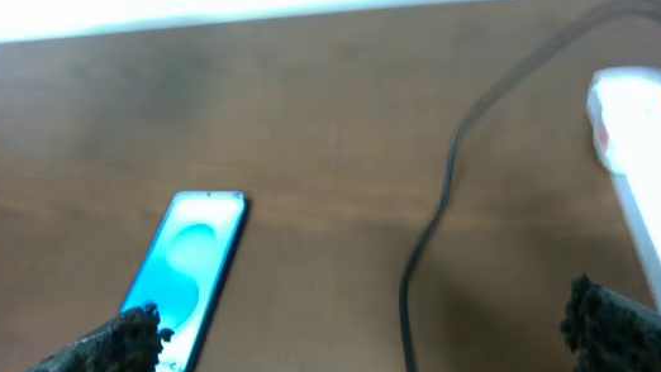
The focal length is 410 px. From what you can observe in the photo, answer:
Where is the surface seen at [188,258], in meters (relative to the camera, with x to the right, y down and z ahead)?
(-0.114, 0.058, 0.333)

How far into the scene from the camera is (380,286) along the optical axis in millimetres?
294

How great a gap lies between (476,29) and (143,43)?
1.490ft

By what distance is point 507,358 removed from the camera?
248 millimetres

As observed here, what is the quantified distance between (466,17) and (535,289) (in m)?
0.348

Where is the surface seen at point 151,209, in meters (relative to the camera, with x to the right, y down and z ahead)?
(-0.165, 0.022, 0.385)

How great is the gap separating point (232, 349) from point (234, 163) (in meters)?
0.179

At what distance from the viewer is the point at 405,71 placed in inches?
17.38

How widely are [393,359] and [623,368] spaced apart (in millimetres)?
202

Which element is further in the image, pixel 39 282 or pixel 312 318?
pixel 39 282

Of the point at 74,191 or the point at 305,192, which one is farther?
the point at 74,191

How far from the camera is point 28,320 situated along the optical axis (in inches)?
13.23

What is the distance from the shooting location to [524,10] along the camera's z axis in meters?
0.471

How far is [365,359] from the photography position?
0.871 feet

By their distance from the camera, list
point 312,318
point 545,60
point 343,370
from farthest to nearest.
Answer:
1. point 545,60
2. point 312,318
3. point 343,370

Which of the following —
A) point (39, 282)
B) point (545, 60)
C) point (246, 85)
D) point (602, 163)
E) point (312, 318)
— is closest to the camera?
point (312, 318)

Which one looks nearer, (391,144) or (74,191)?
(391,144)

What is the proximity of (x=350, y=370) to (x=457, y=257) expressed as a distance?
10.9 centimetres

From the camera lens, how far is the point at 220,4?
1.928 feet

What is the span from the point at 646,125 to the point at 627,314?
0.262m

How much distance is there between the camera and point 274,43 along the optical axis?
525mm

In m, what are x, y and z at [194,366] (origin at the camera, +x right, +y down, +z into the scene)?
(-0.093, 0.124, 0.285)

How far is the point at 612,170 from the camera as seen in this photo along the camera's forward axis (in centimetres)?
30.6
